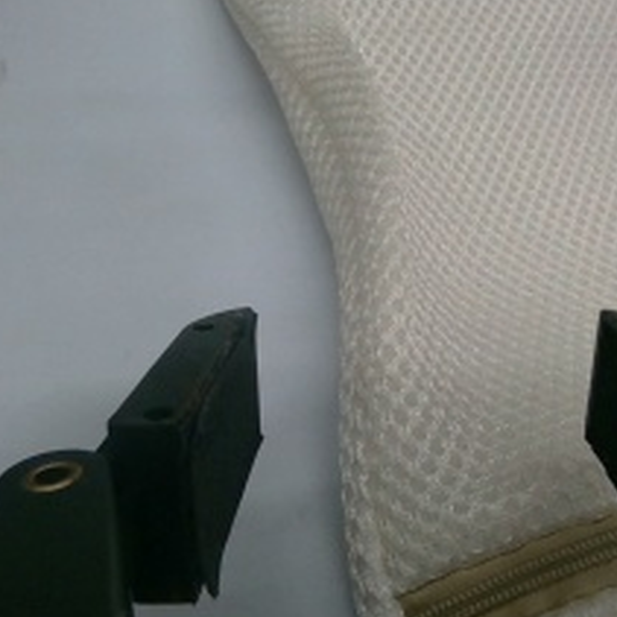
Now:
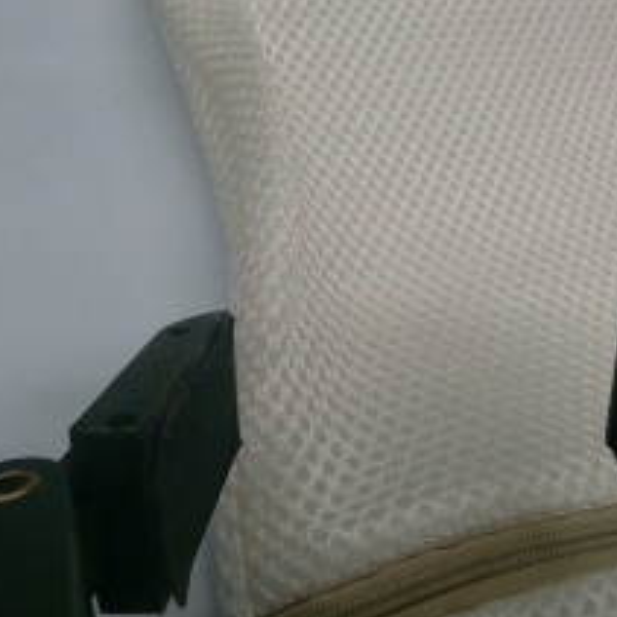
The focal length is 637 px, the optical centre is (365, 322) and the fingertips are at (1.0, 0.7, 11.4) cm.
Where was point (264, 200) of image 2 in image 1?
[373, 203]
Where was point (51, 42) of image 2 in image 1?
[146, 61]
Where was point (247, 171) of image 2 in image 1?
[356, 177]
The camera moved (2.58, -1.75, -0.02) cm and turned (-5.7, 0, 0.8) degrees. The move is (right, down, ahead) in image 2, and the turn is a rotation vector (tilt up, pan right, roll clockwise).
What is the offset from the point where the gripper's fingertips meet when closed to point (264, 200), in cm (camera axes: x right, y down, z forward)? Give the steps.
Match in image 1: (373, 203)
Lens distortion: small
With the camera's turn undone = (373, 203) rotated by (5.7, 0, -0.8) degrees = (371, 136)
Disparity in x = 371 - 264 = 107 px
Pixels from centre = 371 - 365 = 6 px
Depth = (focal length * move right - pixels from centre * move ahead) / disparity = (637 * 2.58 - 6 * (-0.02)) / 107 = (1643.46 - (-0.12)) / 107 = 1643.58 / 107 = 15.4 cm
Right of the camera = (x - centre x) * depth / focal length = (264 - 365) * 15.4 / 637 = -2.4 cm
Down from the camera = (y - centre y) * depth / focal length = (200 - 322) * 15.4 / 637 = -2.9 cm
From the fingertips = (right, down, depth) - fingertips = (-2.4, -2.9, 15.4) - (1.0, 0.7, 11.4) = (-3.4, -3.6, 4.0) cm
Between the fingers? no
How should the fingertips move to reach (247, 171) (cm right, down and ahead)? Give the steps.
Match in image 1: (356, 177)
Lens distortion: small
With the camera's turn undone = (356, 177) rotated by (5.7, 0, -0.8) degrees = (353, 109)
Disparity in x = 353 - 247 = 106 px
Pixels from centre = 353 - 365 = -12 px
Depth = (focal length * move right - pixels from centre * move ahead) / disparity = (637 * 2.58 - (-12) * (-0.02)) / 106 = (1643.46 - 0.24) / 106 = 1643.22 / 106 = 15.5 cm
Right of the camera = (x - centre x) * depth / focal length = (247 - 365) * 15.5 / 637 = -2.9 cm
Down from the camera = (y - centre y) * depth / focal length = (171 - 322) * 15.5 / 637 = -3.7 cm
From the fingertips = (right, down, depth) - fingertips = (-2.9, -3.7, 15.5) - (1.0, 0.7, 11.4) = (-3.9, -4.4, 4.1) cm
Between the fingers? no
